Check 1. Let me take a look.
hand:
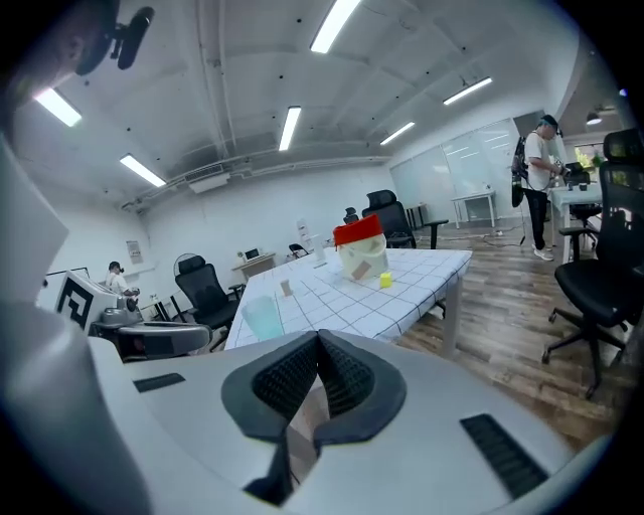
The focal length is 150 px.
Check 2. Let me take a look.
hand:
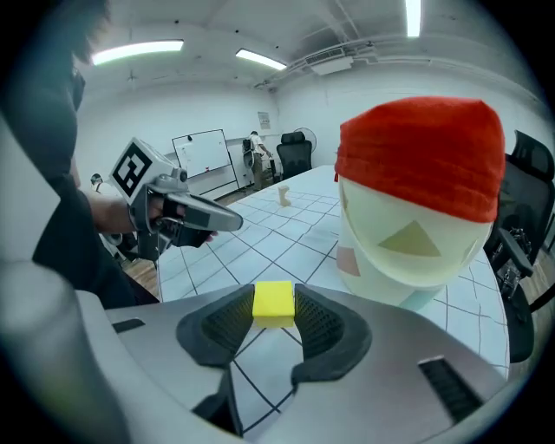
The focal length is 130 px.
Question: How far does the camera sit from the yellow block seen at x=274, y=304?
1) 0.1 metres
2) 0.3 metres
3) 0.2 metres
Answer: 1

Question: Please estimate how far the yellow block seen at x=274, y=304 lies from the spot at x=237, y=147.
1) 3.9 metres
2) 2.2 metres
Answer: 1

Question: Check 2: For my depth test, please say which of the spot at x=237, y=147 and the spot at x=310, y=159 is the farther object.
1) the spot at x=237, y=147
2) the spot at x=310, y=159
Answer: 1

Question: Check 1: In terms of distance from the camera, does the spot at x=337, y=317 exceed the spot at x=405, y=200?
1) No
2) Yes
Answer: 1

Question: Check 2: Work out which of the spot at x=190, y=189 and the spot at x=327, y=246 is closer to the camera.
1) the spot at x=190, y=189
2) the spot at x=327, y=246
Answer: 2

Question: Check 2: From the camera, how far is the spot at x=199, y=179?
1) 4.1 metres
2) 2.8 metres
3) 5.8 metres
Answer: 2

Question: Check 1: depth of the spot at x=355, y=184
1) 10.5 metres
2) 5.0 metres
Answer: 2

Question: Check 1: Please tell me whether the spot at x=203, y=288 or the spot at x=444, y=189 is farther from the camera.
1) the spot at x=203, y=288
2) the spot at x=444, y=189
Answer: 2

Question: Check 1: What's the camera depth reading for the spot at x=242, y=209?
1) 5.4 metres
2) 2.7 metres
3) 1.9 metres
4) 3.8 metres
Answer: 4

